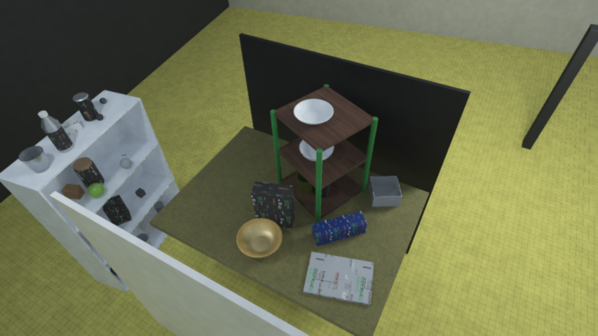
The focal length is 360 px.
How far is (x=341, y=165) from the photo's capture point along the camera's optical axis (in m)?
1.471

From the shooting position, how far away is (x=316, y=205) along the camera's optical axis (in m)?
1.455

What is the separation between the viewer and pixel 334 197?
1618mm

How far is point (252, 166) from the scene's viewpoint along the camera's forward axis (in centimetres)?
178.5

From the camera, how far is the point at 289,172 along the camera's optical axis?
1751 millimetres

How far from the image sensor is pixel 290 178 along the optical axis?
66.99 inches

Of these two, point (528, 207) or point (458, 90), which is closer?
point (458, 90)

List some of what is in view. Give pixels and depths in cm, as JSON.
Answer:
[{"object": "bowl", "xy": [313, 111], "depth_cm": 138.0}, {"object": "box", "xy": [273, 203], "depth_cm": 141.6}, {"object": "book", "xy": [340, 278], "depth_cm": 135.6}]

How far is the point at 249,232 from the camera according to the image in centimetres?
150.0

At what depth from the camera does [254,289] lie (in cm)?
205.4

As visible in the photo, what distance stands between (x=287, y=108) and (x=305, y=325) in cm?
119.1

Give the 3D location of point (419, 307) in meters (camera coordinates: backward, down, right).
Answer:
(-1.960, 0.763, 0.661)

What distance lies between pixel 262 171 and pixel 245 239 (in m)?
0.400

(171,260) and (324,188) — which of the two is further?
(324,188)

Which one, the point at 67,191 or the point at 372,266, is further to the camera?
the point at 67,191

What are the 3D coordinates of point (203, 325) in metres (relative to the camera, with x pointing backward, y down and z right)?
(-1.291, 0.568, -0.344)

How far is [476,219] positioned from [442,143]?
1.077m

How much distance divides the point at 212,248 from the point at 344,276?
54.8cm
